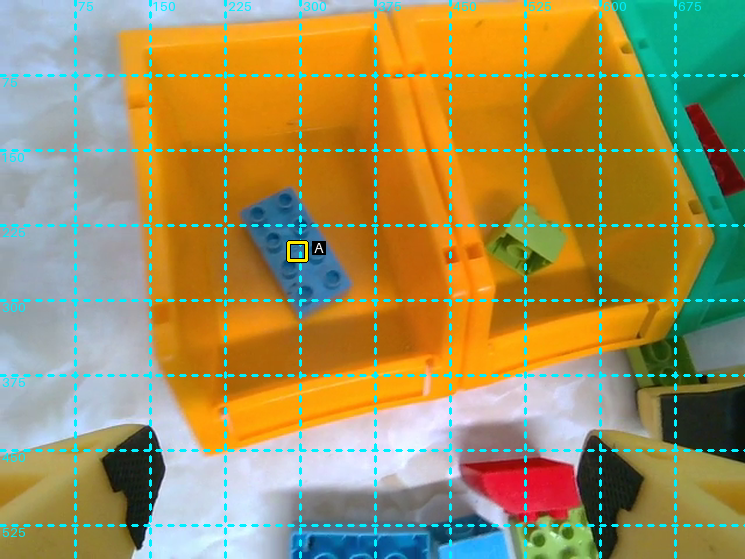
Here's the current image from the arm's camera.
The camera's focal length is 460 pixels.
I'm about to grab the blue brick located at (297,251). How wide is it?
0.032 m
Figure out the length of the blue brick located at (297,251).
0.065 m
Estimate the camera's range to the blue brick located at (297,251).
0.238 m
